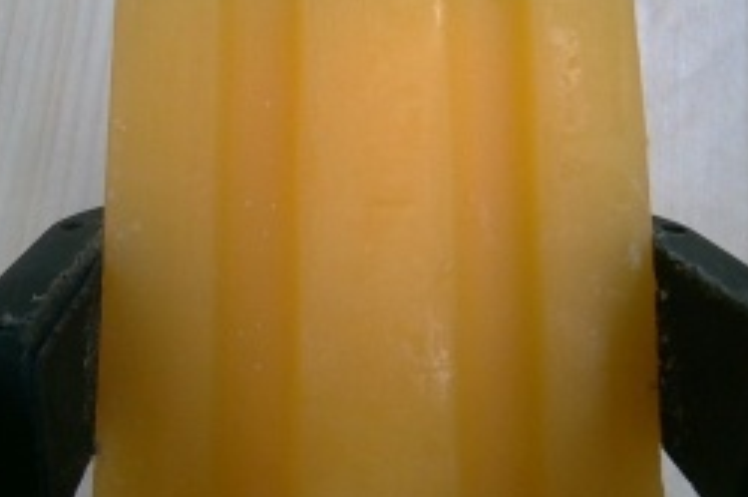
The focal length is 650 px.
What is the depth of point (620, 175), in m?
0.079
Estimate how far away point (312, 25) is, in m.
0.078
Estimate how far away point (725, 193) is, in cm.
18.7
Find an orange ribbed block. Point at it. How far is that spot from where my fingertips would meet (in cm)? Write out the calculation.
Where the fingertips would meet: pixel (360, 247), depth ≈ 11.4 cm
Orange ribbed block: pixel (375, 249), depth ≈ 7.6 cm
Forward = object depth - fingertip depth = 7.6 - 11.4 = -3.8 cm
Right of the fingertips ≈ -0.1 cm
Down from the fingertips ≈ -0.2 cm
Straight-line distance = √(forward² + right² + down²) = √((-3.8)² + (-0.1)² + (-0.2)²) = 3.8 cm
